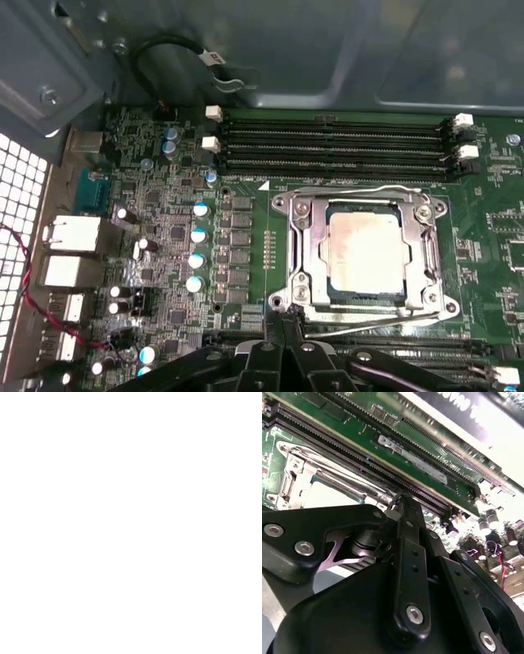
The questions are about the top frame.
[request] How broad is the cpu at (366, 249)? Use a full sentence.
[reply] The real width of the cpu at (366, 249) is roughly 4.9 cm.
[request] If I'm looking through this camera, how far away is the thin lever at (360, 327)? Use a full sentence.
[reply] In camera coordinates, the thin lever at (360, 327) has a depth of 17.3 cm.
